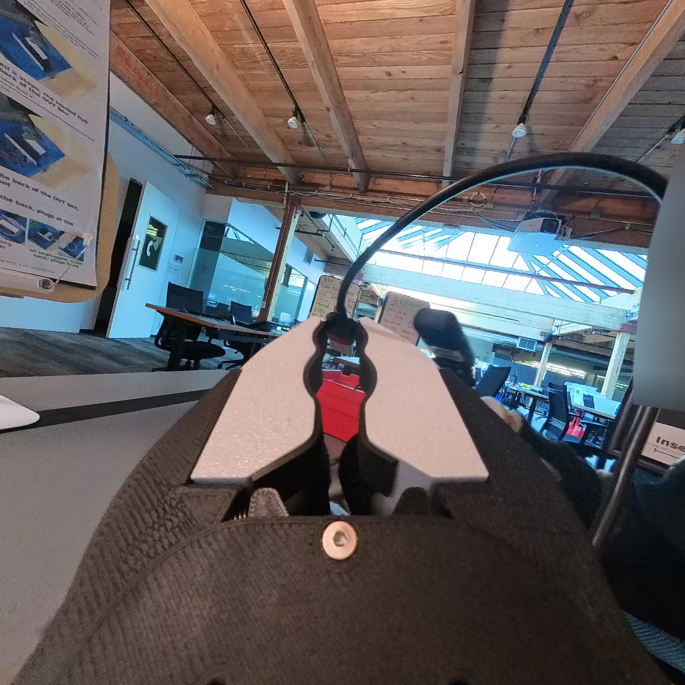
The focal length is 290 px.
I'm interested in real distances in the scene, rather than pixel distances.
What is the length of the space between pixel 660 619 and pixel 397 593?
1.372ft

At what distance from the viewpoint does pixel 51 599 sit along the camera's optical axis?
0.538ft

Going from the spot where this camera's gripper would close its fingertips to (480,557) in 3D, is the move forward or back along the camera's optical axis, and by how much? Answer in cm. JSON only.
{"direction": "back", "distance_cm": 9.7}

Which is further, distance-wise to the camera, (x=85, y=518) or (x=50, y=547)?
(x=85, y=518)

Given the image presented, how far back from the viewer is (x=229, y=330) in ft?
8.426

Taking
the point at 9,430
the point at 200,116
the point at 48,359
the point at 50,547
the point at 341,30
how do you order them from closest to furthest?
1. the point at 50,547
2. the point at 9,430
3. the point at 341,30
4. the point at 48,359
5. the point at 200,116

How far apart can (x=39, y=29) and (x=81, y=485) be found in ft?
1.705

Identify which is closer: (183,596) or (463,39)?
(183,596)

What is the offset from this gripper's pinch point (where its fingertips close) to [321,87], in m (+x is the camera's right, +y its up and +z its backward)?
(-0.205, 2.456, -2.636)

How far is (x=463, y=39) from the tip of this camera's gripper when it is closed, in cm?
298.8

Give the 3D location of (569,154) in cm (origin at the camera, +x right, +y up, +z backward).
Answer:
(6.7, 5.5, -8.4)

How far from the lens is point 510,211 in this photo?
12.932 feet

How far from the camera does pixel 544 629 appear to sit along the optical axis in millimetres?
40

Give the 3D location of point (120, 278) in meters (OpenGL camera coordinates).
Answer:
(-3.255, 0.937, -4.205)

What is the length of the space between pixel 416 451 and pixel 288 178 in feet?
17.768

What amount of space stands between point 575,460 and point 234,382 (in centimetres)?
36.8

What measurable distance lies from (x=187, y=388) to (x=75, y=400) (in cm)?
20.4

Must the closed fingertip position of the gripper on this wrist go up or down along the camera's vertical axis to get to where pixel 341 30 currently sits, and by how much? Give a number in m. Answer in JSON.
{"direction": "up", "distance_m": 2.676}

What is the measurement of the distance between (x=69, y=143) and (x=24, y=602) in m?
0.476

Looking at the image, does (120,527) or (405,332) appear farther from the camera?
(405,332)

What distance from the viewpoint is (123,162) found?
4.038 m

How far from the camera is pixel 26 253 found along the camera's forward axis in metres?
0.325

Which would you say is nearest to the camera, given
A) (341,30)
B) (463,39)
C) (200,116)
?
(463,39)

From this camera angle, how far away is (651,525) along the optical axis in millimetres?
284

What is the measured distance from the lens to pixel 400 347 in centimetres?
10.5

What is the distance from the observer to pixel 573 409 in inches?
143.44

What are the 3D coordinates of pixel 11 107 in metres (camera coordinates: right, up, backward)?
(-0.363, 0.257, -0.315)
